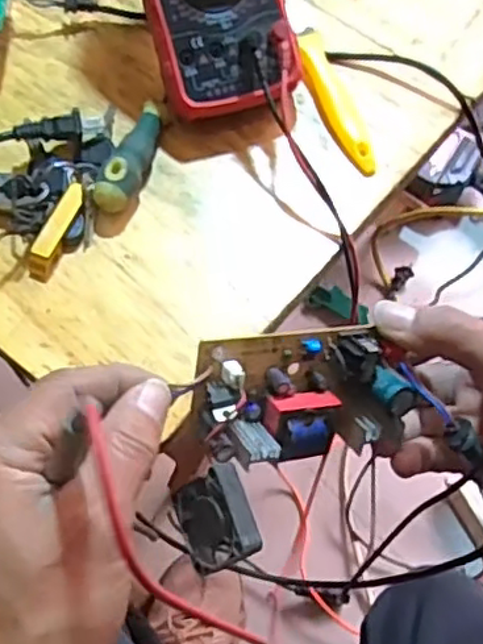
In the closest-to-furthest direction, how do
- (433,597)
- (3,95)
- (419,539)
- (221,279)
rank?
(221,279)
(3,95)
(433,597)
(419,539)

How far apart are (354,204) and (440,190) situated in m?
0.62

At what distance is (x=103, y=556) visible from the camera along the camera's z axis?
0.852 ft

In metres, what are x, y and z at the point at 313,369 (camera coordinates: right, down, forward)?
(0.034, 0.022, 0.348)

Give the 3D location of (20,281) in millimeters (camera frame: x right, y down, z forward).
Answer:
(-132, -24, 462)

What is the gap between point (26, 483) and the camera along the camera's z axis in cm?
26.6

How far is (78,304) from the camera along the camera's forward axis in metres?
0.45

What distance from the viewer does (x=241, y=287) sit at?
46.1 cm

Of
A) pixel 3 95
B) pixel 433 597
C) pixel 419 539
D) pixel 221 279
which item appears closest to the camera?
pixel 221 279

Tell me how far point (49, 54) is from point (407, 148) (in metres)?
0.25

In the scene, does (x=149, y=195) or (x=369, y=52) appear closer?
(x=149, y=195)

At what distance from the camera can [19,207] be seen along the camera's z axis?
466 millimetres

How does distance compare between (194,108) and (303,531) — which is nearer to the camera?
(194,108)

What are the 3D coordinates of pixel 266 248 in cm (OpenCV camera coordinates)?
(1.6, -4.5, 47.1)

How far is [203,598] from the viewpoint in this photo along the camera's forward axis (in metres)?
0.84

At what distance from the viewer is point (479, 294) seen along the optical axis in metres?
1.06

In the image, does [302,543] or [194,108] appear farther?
[302,543]

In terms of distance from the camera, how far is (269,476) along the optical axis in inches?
38.07

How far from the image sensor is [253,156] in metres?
0.50

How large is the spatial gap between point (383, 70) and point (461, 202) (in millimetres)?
593

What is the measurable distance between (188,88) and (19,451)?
0.934 feet

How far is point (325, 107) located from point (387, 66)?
0.06 metres

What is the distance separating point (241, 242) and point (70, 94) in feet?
0.53
